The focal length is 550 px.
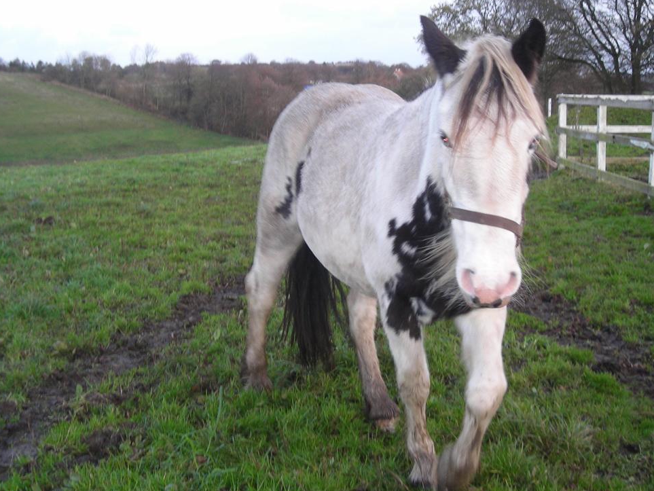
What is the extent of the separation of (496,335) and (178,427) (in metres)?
1.95

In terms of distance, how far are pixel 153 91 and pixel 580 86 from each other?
43.2 metres

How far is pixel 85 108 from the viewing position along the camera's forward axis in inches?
2121

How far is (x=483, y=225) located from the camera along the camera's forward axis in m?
1.91

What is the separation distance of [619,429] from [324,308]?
6.62 ft

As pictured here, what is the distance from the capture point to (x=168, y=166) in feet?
45.7

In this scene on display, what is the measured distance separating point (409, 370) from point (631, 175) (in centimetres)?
935

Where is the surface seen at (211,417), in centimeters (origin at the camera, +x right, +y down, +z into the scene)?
(-70, 105, 338)

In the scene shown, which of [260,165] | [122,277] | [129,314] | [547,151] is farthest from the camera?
[260,165]

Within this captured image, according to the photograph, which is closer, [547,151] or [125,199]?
[547,151]

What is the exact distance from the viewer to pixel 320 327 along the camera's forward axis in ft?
12.9

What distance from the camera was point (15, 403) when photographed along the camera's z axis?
3.61m

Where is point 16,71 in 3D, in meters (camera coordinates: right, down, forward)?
(-39.14, -21.96, 70.51)

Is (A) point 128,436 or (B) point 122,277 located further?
(B) point 122,277

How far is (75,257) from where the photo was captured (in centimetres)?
658

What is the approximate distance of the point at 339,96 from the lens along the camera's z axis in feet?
13.4

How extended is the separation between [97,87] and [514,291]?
68233 millimetres

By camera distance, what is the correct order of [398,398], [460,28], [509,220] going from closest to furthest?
[509,220]
[398,398]
[460,28]

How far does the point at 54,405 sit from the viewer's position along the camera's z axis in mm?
3656

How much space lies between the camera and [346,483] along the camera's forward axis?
2.74 m

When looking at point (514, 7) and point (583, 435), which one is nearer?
point (583, 435)

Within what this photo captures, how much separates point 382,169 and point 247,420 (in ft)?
5.64

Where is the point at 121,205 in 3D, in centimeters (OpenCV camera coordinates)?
(-350, -69, 950)
